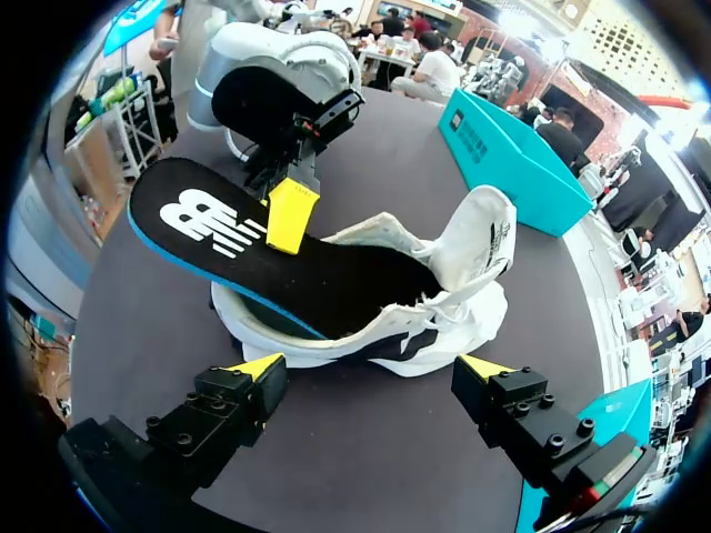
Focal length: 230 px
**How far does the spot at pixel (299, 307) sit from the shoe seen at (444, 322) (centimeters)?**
11 cm

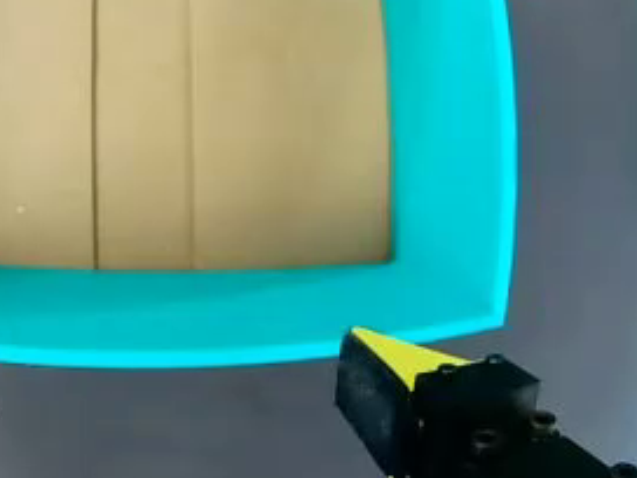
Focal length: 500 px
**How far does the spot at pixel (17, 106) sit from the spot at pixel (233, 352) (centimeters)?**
22 cm

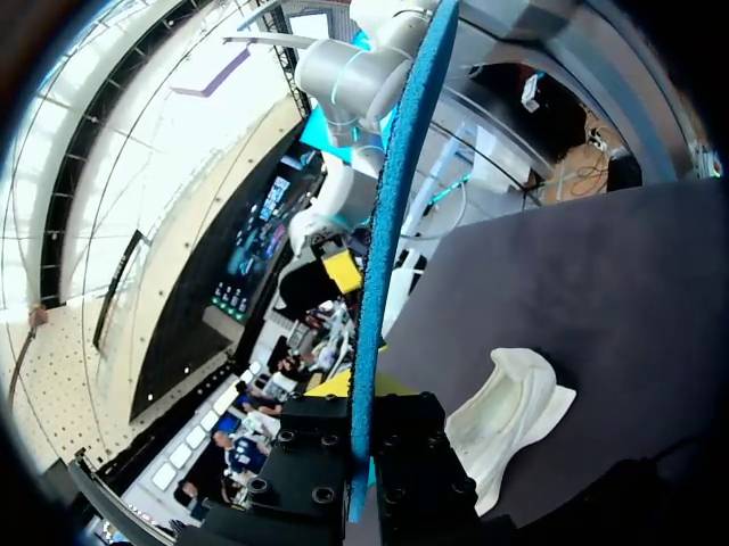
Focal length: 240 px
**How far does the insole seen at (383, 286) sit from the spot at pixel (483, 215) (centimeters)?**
283 cm

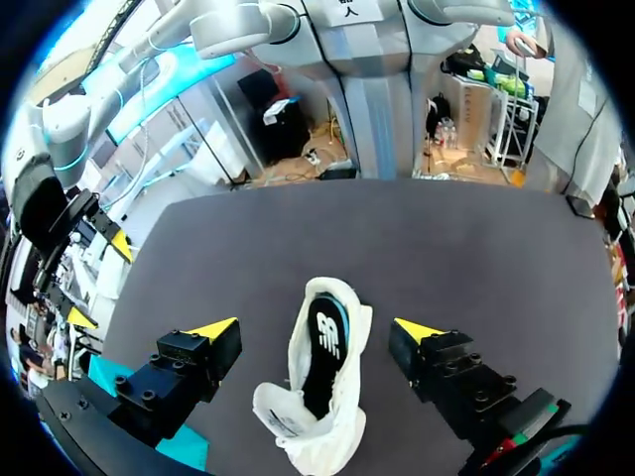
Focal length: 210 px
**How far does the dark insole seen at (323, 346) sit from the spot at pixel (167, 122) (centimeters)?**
396 cm

